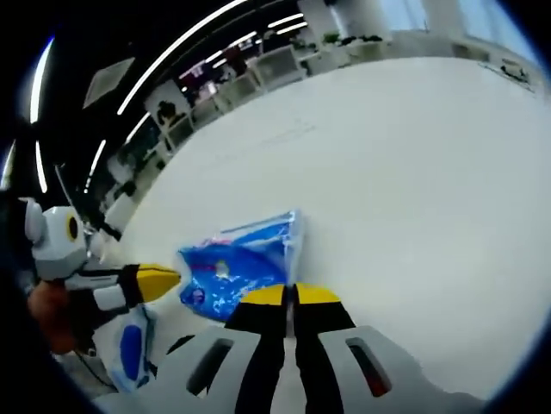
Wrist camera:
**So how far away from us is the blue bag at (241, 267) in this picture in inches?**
Roughly 6.0 inches

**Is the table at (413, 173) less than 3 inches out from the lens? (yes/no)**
No

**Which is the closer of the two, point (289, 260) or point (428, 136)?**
Point (289, 260)

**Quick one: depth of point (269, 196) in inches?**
Roughly 9.2 inches

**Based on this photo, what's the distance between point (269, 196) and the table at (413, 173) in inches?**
Roughly 6.9 inches

